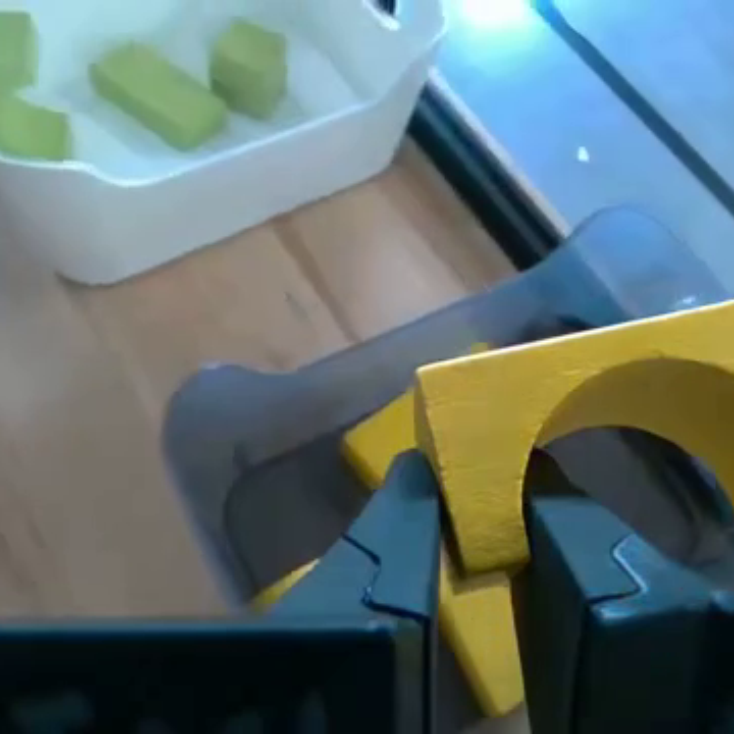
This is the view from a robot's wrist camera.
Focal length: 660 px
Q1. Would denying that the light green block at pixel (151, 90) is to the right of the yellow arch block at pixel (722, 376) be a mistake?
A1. No.

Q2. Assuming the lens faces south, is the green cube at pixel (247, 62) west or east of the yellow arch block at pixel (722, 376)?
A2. East.

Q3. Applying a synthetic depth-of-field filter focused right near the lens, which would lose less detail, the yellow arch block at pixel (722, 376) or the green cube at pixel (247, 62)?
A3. The yellow arch block.

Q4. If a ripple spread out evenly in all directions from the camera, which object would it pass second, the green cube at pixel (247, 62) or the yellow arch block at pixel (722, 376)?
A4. The green cube.

